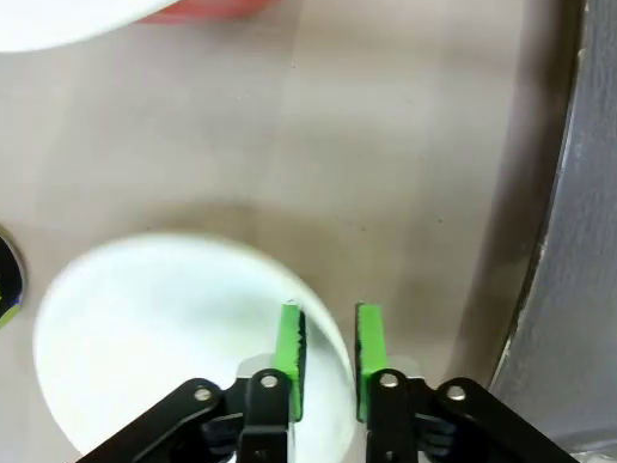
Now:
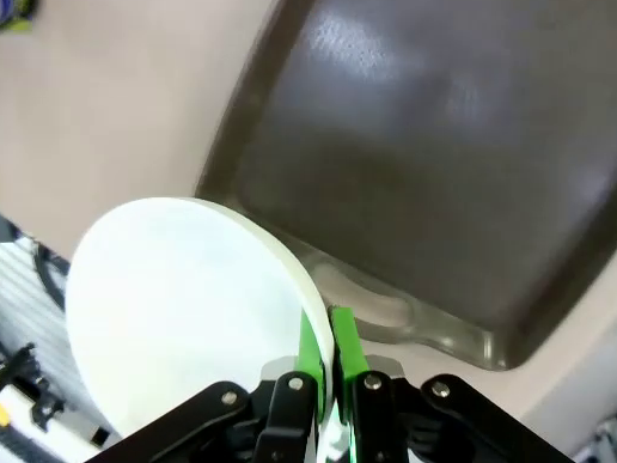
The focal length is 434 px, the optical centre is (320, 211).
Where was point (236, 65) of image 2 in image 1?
[456, 303]
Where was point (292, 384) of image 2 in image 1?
on the gripper
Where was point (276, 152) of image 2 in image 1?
[530, 390]
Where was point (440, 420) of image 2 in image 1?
on the gripper
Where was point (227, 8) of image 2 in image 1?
[423, 218]
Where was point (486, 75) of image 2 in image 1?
out of view
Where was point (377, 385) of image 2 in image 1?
on the gripper
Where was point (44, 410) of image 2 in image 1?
out of view
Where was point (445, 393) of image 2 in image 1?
on the gripper
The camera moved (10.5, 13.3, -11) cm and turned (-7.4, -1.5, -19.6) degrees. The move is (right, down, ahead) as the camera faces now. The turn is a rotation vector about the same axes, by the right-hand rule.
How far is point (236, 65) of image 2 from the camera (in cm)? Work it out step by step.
In image 1: (456, 303)
Lens distortion: too large to triangulate
Estimated depth ≈ 28.1 cm
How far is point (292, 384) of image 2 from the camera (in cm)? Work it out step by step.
In image 1: it moves with the camera, so can't triangulate
Estimated depth ≈ 10.0 cm
